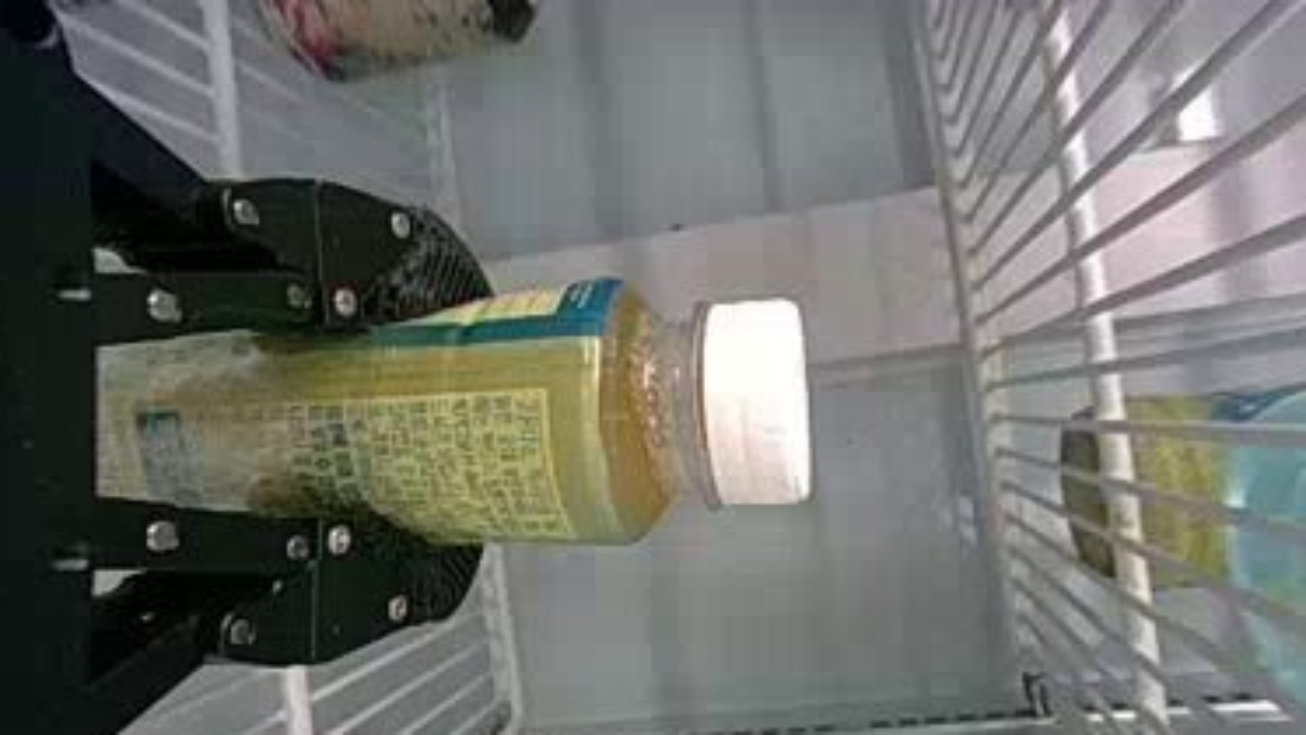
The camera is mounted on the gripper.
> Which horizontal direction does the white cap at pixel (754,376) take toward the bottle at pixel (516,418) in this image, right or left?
left
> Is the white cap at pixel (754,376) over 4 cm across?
nope
